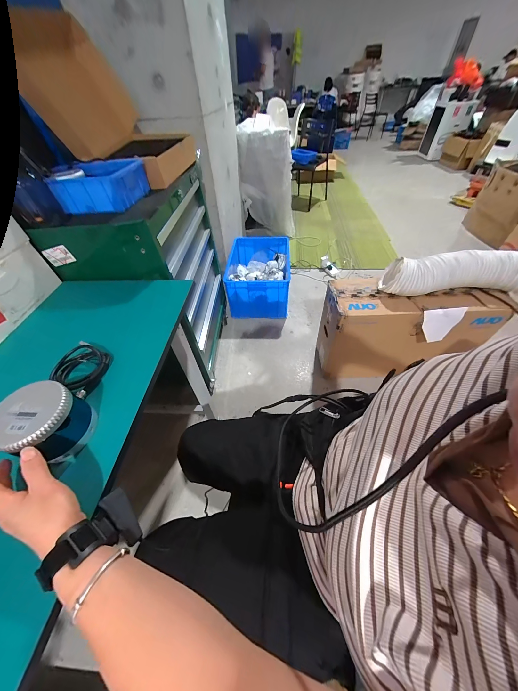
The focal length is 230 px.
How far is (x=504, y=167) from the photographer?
5.848 feet

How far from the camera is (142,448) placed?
1.016 meters

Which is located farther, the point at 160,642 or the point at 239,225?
the point at 239,225

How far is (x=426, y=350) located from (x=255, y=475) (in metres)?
1.024

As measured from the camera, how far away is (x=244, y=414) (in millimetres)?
1162

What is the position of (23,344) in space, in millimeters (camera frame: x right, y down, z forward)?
(-559, -3, 551)

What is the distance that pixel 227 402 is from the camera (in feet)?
3.942

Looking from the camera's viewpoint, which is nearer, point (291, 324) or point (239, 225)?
point (291, 324)

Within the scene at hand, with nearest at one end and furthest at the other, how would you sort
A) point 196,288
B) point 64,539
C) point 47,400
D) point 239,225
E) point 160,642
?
1. point 160,642
2. point 64,539
3. point 47,400
4. point 196,288
5. point 239,225

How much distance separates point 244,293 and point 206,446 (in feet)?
3.559

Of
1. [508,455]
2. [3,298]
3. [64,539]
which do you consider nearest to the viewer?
[508,455]

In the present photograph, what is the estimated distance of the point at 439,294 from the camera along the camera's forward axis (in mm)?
1000

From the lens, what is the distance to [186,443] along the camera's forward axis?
57.6 cm

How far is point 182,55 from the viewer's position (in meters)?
0.881

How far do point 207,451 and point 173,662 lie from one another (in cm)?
36.6

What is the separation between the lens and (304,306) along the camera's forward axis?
1.705 m

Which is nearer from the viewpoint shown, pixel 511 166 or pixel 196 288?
pixel 196 288

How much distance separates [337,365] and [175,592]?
1096mm

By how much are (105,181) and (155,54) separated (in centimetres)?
76.1

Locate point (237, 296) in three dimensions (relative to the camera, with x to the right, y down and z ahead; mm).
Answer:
(-138, -320, 1499)

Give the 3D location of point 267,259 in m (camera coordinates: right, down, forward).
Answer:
(0.070, -0.683, 1.847)

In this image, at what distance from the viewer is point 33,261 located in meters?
0.590

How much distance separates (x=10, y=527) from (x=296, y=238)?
2.575 m
